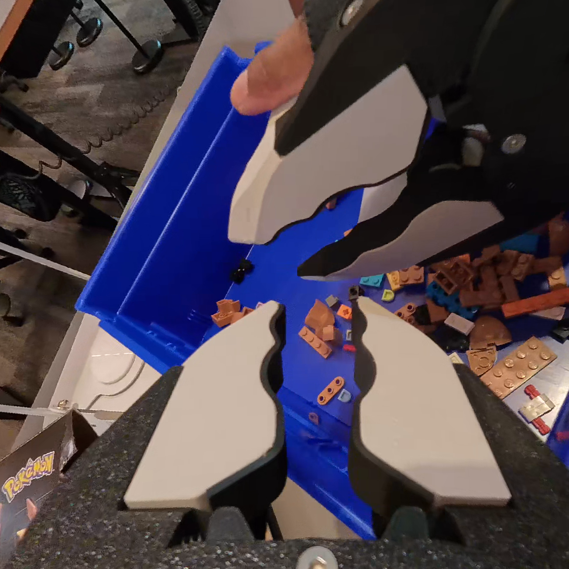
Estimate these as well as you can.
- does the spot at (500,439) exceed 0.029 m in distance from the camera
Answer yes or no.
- yes
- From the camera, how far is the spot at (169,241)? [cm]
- around 28.4 cm
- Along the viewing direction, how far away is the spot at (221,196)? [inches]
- around 12.1 in
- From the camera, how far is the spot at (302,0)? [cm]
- around 12.0 cm
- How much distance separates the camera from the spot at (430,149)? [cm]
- around 13.4 cm
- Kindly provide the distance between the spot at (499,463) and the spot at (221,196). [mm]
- around 282 mm
